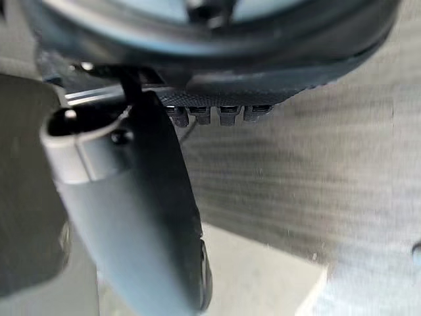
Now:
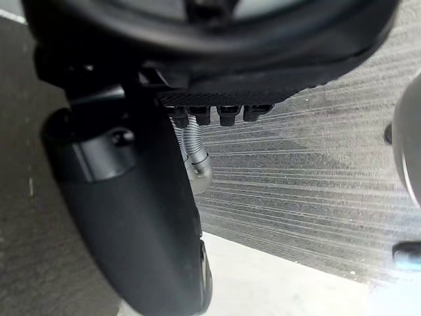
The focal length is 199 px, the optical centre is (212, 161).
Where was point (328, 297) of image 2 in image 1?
[284, 273]
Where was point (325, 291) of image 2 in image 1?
[283, 269]
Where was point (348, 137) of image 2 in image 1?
[312, 133]
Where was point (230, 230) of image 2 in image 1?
[215, 217]
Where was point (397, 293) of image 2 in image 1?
[353, 276]
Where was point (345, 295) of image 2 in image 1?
[300, 272]
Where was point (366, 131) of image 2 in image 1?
[326, 128]
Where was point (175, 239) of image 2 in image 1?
on the gripper
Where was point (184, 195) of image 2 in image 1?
on the gripper
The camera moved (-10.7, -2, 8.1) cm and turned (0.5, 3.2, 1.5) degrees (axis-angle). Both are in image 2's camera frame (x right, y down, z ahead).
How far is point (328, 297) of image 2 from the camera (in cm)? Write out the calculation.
Match in image 1: (284, 273)
Lens distortion: small
With the camera's turn undone = (284, 273) rotated by (-0.5, -3.2, -1.5) degrees = (275, 271)
Shift in x = 275 − 328 = -53 px
Pixels from centre = 275 − 212 = 63 px
Depth = (focal length × move right − pixels from centre × move ahead) ÷ shift = (199 × (-10.7) − 63 × 8.1) ÷ (-53) = (-2129.3 − 510.3) ÷ (-53) = -2639.6 ÷ (-53) = 49.8 cm
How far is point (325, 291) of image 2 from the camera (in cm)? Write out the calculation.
Match in image 1: (283, 269)
Lens distortion: small
With the camera's turn undone = (283, 269) rotated by (-0.5, -3.2, -1.5) degrees = (274, 268)
Shift in x = 274 − 325 = -51 px
Pixels from centre = 274 − 212 = 62 px
Depth = (focal length × move right − pixels from centre × move ahead) ÷ shift = (199 × (-10.7) − 62 × 8.1) ÷ (-51) = (-2129.3 − 502.2) ÷ (-51) = -2631.5 ÷ (-51) = 51.6 cm
